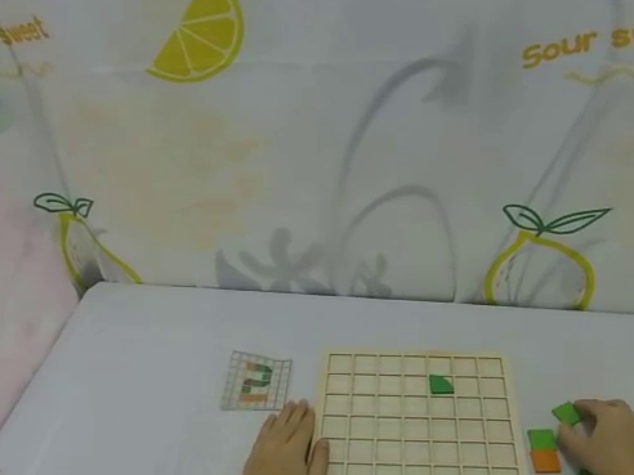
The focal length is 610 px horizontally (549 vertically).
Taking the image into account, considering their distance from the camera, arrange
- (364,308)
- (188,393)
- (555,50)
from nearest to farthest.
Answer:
(555,50) → (188,393) → (364,308)

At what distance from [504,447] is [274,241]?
0.364 m

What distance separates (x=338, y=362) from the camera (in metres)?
0.686

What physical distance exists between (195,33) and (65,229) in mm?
375

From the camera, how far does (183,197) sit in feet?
2.342

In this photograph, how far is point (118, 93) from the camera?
634 millimetres

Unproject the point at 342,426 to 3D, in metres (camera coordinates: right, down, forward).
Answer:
(0.027, 0.219, 0.625)

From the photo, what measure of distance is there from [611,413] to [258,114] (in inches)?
18.68

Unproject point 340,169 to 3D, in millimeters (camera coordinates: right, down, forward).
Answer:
(26, -80, 653)

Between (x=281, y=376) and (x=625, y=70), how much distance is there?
0.489m

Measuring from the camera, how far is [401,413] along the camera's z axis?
0.634 m

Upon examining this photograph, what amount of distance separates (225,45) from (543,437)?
0.528 meters

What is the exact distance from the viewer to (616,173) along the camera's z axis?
1.966 feet

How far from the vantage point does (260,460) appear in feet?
1.859

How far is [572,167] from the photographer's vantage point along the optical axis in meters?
0.607

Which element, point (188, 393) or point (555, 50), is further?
point (188, 393)

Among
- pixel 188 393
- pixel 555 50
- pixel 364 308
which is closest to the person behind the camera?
pixel 555 50

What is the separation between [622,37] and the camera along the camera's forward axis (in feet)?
1.678

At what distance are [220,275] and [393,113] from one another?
0.333 meters

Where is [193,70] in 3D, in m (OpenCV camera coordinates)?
(-0.115, -0.175, 0.592)

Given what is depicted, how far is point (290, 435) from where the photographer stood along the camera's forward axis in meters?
0.599

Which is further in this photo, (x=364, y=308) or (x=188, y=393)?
(x=364, y=308)
